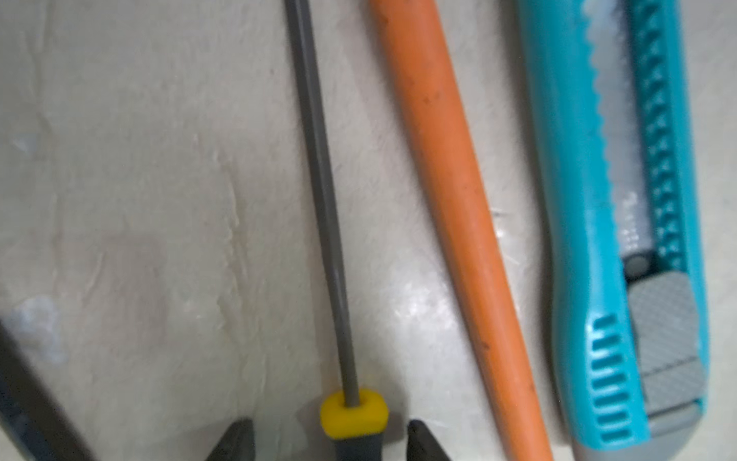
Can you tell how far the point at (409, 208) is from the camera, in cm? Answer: 8.4 centimetres
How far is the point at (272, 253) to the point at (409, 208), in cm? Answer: 3.4 centimetres
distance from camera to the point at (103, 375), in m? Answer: 0.079 metres
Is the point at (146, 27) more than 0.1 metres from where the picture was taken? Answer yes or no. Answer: no
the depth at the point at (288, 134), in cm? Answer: 7.5 centimetres
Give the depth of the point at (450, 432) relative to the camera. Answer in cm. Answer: 10.2 centimetres
